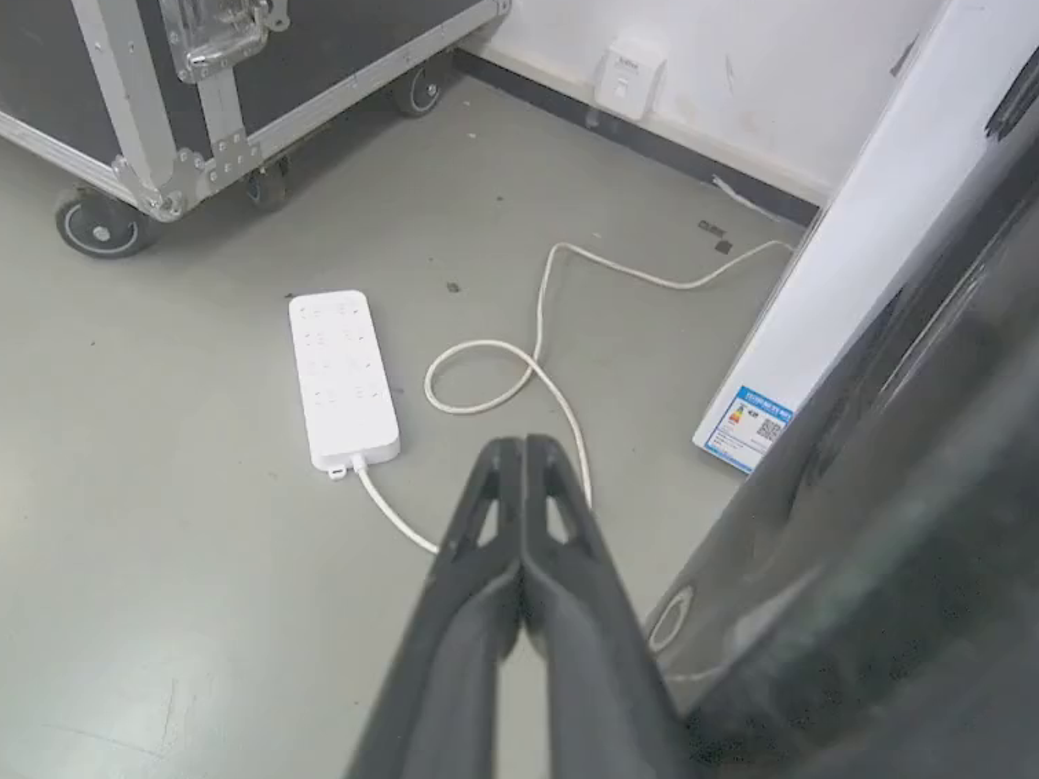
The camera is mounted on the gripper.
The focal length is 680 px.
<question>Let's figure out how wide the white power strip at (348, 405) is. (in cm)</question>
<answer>9.2 cm</answer>
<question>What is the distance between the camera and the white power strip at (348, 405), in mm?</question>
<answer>743 mm</answer>
